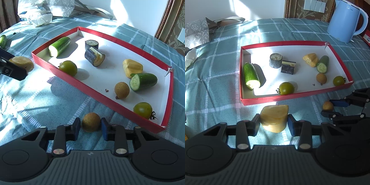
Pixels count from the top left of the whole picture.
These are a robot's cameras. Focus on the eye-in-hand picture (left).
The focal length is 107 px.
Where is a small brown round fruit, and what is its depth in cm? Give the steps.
Pixel: (91, 122)
Opposite edges: (91, 112), (91, 132)
Span in pixels = 132 − 112 = 20 px
True span ≈ 3.0 cm
Distance = focal length × true span ÷ span in pixels = 107 × 3.0 ÷ 20 = 16.1 cm
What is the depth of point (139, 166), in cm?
4.1
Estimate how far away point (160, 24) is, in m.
0.384
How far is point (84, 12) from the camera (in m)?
0.485
